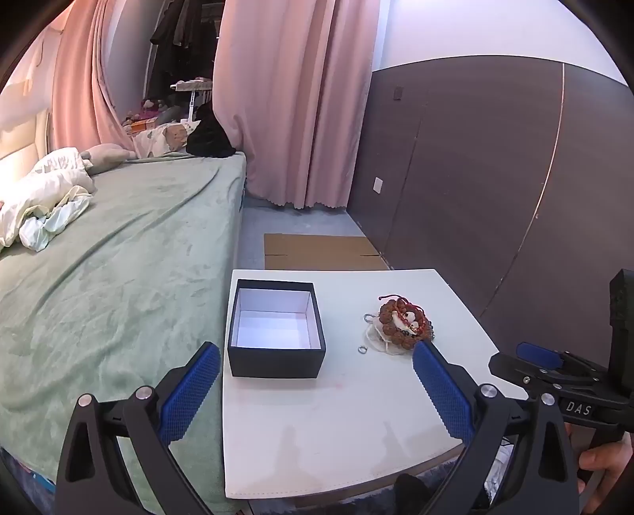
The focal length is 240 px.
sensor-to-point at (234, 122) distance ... 48.5 inches
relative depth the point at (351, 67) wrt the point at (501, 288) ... 22.2 inches
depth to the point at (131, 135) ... 46.7 inches
